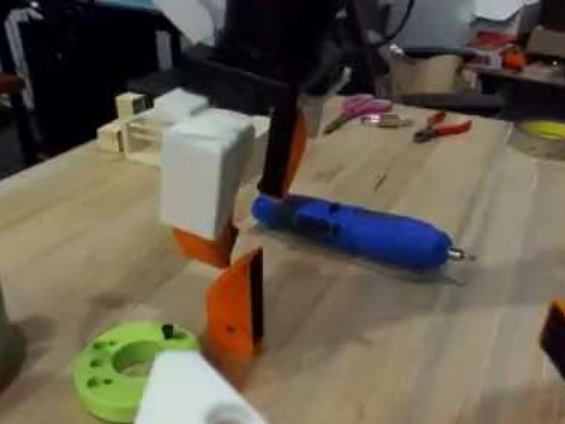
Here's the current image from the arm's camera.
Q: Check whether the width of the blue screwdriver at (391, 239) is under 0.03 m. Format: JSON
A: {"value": false}
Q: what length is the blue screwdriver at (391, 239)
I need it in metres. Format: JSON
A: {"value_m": 0.221}
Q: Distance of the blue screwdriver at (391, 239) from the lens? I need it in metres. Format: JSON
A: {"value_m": 0.508}
